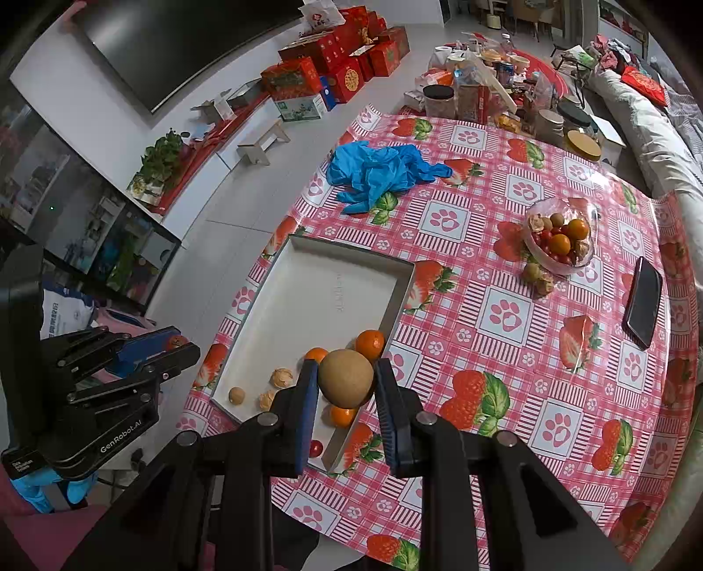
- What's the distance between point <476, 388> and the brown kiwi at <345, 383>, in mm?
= 263
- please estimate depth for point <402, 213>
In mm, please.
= 421
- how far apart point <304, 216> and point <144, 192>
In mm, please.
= 1363
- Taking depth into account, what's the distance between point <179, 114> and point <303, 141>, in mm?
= 884
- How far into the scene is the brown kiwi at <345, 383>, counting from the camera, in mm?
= 105
